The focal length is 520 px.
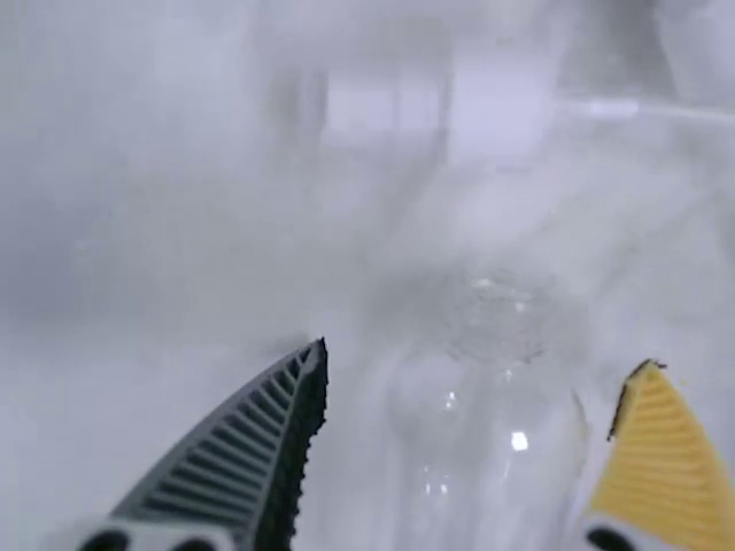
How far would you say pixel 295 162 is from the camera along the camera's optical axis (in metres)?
0.115

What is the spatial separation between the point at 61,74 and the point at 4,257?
46 millimetres

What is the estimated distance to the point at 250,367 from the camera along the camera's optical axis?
0.437ft

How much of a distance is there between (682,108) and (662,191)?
0.059 feet

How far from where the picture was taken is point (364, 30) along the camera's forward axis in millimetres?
104

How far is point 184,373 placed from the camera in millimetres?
135

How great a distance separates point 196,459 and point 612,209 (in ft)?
0.333

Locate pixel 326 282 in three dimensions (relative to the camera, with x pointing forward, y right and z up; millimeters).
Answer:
(125, -10, -2)

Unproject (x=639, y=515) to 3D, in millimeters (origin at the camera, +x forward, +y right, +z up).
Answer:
(83, 43, -38)

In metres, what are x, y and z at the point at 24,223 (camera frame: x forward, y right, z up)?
(0.120, -0.080, 0.012)

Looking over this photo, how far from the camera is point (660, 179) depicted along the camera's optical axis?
11.6 centimetres

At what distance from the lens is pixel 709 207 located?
11.9 cm

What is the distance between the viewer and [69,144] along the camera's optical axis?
0.373ft

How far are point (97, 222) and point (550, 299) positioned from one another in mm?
109

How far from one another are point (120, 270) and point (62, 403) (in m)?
0.044

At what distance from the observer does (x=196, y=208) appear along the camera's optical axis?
11.9 centimetres

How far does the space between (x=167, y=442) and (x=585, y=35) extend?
14.1 centimetres

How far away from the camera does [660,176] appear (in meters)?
0.116
